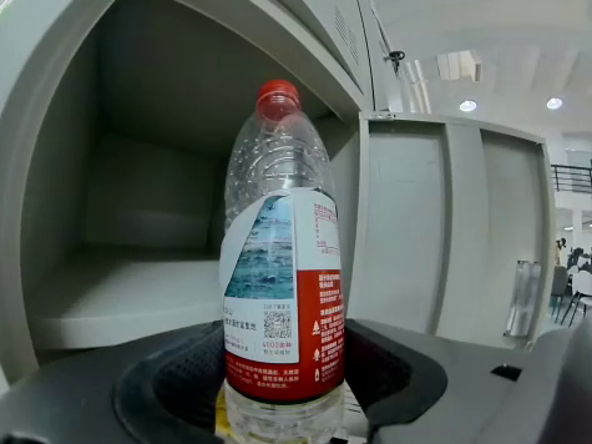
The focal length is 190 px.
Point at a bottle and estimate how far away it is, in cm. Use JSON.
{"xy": [282, 260], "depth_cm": 6.8}
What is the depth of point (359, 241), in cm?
18.8
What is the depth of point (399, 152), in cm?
18.6
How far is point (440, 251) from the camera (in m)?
0.16
